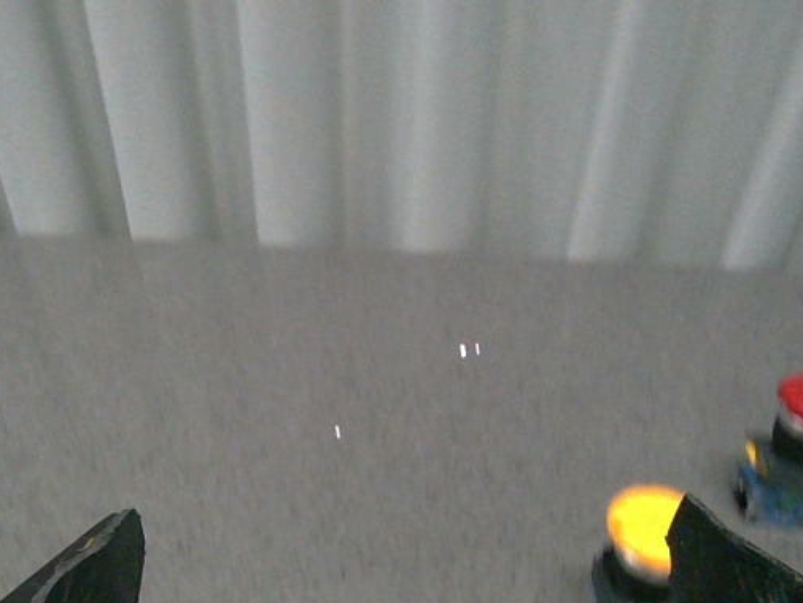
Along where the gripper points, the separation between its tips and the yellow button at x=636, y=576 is 10 cm.
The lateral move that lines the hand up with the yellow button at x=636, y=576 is 11 cm to the right.
